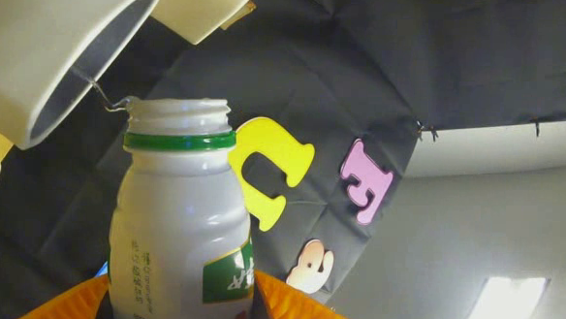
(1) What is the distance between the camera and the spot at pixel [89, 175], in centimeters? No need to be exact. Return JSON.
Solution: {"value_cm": 61}
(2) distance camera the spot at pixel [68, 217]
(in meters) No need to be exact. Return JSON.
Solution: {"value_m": 0.58}
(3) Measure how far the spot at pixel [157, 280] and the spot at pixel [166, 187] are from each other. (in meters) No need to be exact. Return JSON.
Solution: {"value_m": 0.03}
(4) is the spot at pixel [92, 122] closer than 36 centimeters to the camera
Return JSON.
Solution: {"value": false}
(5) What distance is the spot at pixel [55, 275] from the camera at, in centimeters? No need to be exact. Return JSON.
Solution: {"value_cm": 56}
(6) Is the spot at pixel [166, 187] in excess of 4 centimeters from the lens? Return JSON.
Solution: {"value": true}
